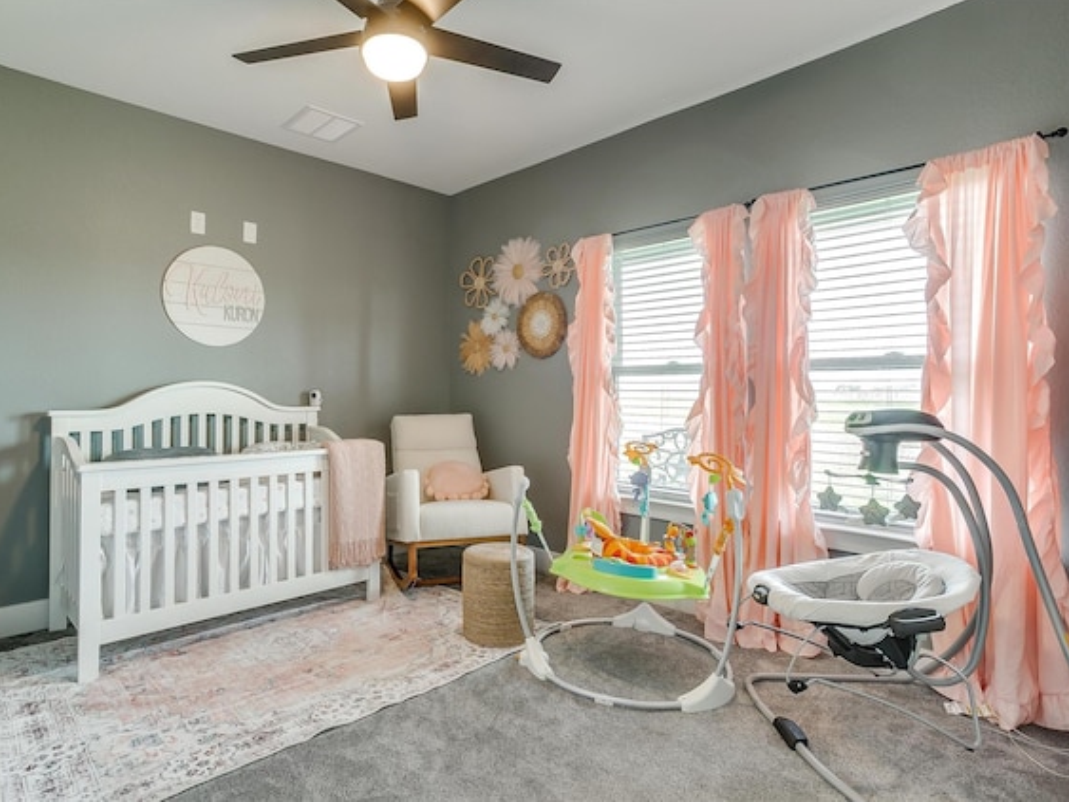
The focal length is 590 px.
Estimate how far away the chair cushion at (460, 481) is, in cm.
358.8
